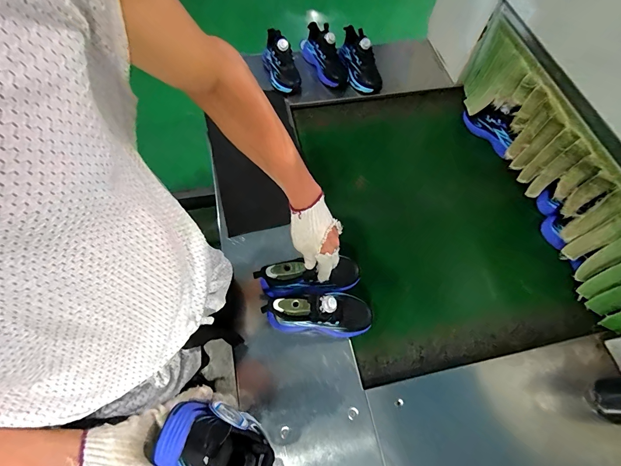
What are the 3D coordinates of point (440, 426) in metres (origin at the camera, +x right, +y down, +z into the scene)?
(0.251, 0.375, 0.628)

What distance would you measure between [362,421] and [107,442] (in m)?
0.43

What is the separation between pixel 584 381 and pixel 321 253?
2.012 feet

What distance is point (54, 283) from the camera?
26.2 centimetres

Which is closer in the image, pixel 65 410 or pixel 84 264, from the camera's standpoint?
pixel 84 264

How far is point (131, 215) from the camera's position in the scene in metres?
0.32

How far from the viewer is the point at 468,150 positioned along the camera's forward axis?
0.94 meters

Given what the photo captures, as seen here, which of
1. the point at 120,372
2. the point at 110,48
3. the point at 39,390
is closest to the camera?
the point at 110,48

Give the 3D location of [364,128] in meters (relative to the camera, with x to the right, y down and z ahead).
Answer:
(0.169, -0.324, 1.011)

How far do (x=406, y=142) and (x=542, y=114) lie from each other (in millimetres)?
345

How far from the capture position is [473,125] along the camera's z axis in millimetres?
941

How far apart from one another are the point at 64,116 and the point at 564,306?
91.6cm

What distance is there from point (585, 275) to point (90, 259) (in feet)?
2.97

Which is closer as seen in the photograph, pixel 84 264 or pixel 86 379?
pixel 84 264

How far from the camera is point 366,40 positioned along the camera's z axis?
946 millimetres

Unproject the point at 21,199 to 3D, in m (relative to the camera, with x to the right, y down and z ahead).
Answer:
(-0.180, -0.021, 0.202)

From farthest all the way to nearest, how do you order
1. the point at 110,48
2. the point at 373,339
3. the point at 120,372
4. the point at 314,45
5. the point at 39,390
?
the point at 314,45 → the point at 373,339 → the point at 120,372 → the point at 39,390 → the point at 110,48

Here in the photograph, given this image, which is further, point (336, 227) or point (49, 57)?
point (336, 227)

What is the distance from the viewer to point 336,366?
0.66m

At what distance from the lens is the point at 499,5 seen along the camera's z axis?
2.742 ft

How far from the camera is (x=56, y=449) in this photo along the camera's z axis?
329 mm

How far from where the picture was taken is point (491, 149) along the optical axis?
3.034 feet

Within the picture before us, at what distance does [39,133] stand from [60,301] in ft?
0.46
